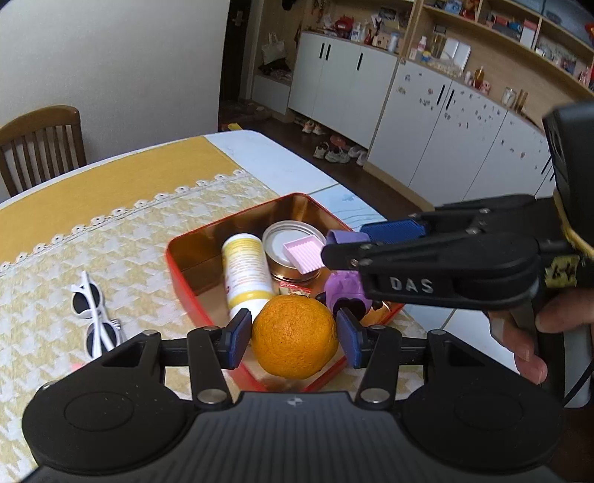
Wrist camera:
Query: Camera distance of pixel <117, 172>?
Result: It's about 40.4 centimetres away.
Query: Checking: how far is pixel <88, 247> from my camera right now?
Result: About 28.9 centimetres.
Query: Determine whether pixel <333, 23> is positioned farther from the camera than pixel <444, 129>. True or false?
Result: true
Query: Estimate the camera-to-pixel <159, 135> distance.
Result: That's 108.7 centimetres.
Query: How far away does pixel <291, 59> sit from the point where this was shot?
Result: It's roughly 243.5 centimetres from the lens.
